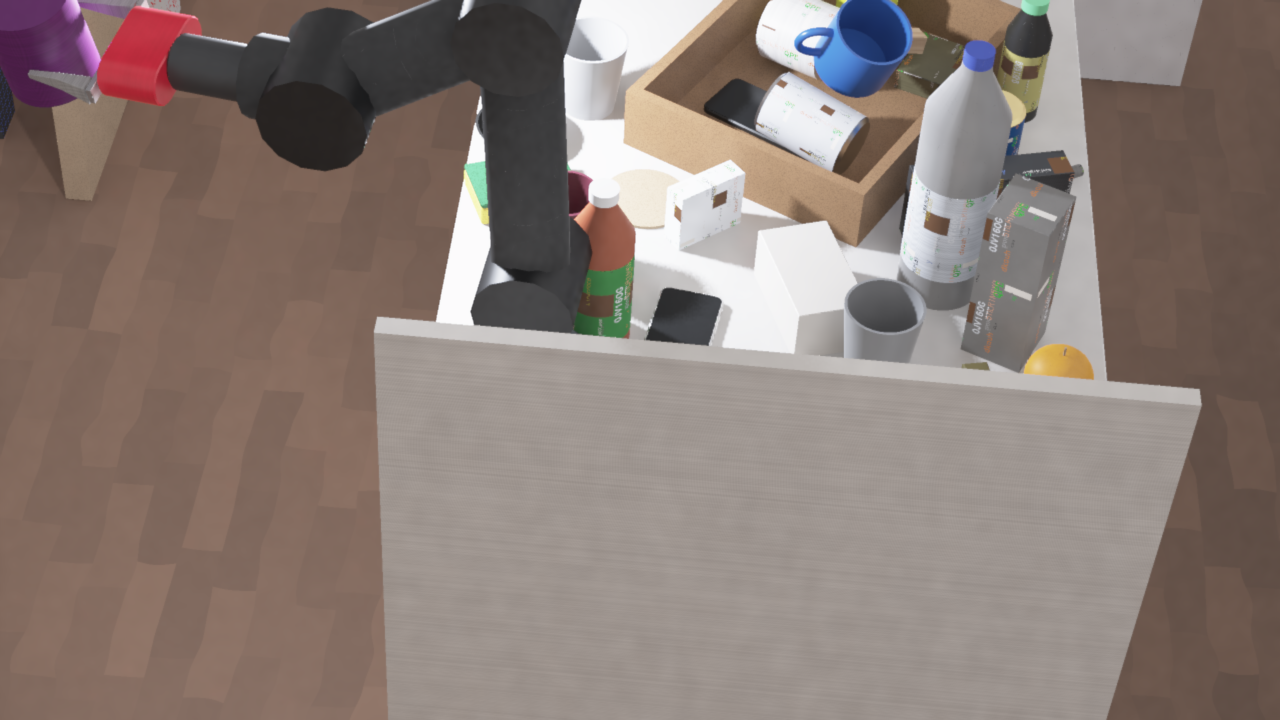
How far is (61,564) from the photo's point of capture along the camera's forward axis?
340.3cm

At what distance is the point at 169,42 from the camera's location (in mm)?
2198

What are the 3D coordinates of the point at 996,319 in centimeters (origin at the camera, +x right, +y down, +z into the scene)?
(36.3, -4.1, 248.1)

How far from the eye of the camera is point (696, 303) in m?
2.551

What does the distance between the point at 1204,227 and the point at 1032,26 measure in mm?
1418

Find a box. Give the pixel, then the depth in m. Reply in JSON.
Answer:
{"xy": [704, 205], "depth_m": 2.598}

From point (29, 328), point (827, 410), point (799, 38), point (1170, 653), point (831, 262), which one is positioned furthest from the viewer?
point (29, 328)

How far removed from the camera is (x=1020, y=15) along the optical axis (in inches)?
107.23

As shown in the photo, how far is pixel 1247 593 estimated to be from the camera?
3.474 metres

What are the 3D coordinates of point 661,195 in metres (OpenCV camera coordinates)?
(0.024, -0.181, 2.677)

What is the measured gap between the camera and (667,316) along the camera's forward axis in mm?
2535

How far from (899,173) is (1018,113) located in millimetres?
144

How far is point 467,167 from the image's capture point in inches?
104.52

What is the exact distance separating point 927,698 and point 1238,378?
155.6 centimetres

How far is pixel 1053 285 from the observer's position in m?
2.496

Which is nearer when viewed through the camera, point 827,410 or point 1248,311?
point 827,410

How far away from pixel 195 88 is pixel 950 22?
3.434 feet

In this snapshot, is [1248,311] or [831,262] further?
[1248,311]
